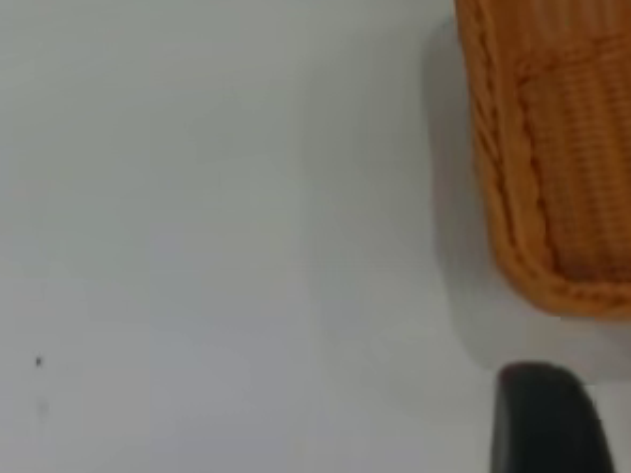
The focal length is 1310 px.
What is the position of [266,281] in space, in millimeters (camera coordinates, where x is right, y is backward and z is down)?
(-24, -633, 22)

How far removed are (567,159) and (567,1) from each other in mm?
79

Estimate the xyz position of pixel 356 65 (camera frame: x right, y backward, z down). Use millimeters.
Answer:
(21, -679, -89)

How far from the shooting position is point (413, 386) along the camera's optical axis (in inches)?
24.06

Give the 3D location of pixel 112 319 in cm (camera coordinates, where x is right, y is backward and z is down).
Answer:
(-9.7, -62.7, 4.0)

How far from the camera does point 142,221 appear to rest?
64.6 centimetres

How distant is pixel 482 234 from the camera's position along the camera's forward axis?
2.100 feet

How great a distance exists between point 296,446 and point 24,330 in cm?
14.1

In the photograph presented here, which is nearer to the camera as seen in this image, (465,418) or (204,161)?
(465,418)

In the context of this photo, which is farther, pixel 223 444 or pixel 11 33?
pixel 11 33

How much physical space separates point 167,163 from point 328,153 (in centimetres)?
8.1

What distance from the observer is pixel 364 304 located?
0.627 metres

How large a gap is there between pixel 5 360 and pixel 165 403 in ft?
0.261

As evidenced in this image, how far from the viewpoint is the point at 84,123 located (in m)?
0.669

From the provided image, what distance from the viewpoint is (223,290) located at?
2.072ft

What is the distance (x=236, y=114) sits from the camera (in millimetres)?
669

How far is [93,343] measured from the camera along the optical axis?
2.042 ft

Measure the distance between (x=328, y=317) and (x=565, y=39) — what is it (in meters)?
0.187

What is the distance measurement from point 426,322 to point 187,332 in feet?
0.373

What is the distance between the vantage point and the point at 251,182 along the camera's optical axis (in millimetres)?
654
